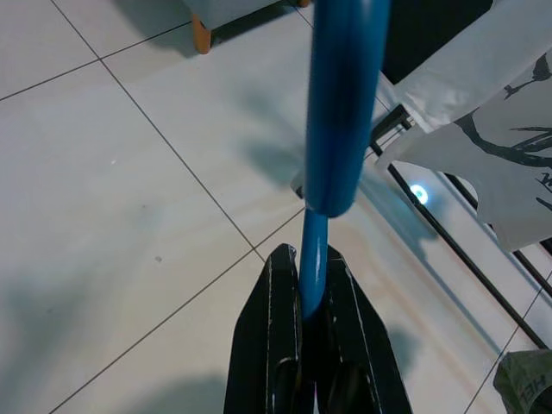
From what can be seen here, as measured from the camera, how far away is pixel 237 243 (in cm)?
74.8

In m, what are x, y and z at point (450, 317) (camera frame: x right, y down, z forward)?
(0.411, 0.261, 0.817)

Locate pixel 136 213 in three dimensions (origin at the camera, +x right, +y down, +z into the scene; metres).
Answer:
(-0.283, 0.014, 0.718)

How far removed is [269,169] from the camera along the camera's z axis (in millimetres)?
824

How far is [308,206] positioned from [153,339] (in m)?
0.663

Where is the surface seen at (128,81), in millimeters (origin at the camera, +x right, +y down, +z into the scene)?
(-336, -287, 804)

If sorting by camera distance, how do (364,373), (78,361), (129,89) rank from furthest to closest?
(129,89), (78,361), (364,373)

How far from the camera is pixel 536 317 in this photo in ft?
2.924

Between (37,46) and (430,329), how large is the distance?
1.085 meters

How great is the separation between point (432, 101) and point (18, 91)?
31.81 inches

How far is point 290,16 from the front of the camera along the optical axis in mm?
989

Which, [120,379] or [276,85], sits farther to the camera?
[276,85]

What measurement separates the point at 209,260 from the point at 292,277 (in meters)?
0.660

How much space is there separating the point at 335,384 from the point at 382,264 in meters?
0.792

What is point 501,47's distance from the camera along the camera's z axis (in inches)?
14.05

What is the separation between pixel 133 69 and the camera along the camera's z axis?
2.673 feet

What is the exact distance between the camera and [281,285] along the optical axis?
79 mm

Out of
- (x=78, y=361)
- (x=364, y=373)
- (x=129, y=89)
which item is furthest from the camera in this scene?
(x=129, y=89)

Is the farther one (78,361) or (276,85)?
(276,85)

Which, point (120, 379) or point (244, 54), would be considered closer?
point (120, 379)

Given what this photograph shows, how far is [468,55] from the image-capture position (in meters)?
0.380

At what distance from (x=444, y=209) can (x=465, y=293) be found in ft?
0.713

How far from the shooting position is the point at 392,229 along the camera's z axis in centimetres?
85.5
